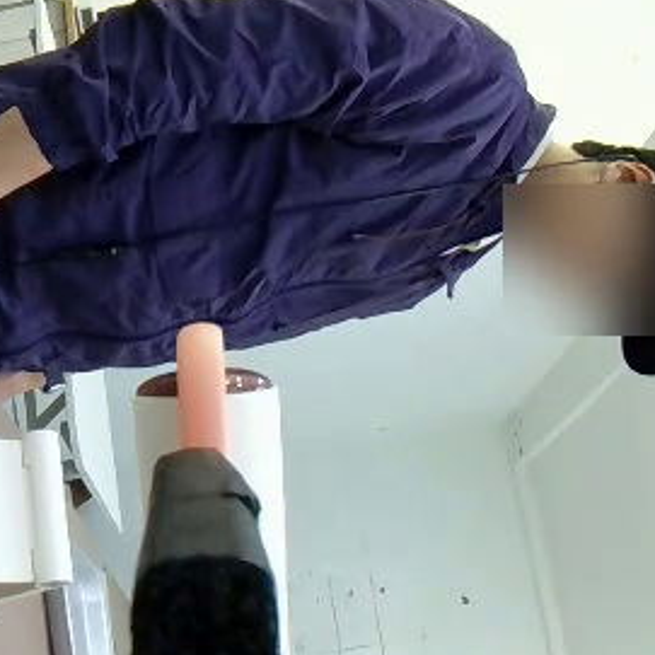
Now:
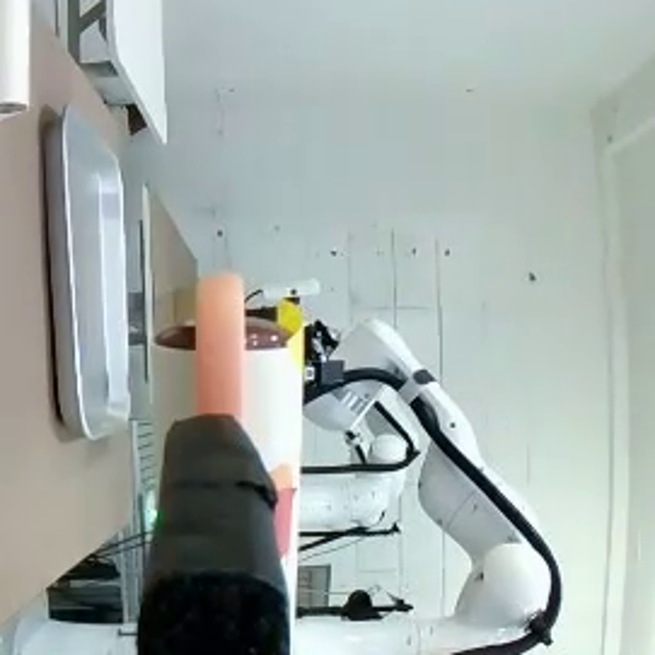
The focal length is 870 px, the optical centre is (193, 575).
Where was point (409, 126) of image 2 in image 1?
[332, 474]
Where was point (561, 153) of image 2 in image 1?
[476, 475]
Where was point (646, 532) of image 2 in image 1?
out of view
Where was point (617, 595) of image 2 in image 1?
out of view
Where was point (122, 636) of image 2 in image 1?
out of view
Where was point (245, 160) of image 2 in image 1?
hidden
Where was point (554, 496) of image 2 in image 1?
out of view
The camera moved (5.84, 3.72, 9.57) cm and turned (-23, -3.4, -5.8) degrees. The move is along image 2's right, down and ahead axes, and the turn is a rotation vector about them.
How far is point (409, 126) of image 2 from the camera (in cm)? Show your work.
In image 1: (332, 474)
Lens distortion: too large to triangulate
Depth ≈ 342.9 cm
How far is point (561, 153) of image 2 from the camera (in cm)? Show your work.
In image 1: (476, 475)
Lens distortion: too large to triangulate
Depth ≈ 329.7 cm
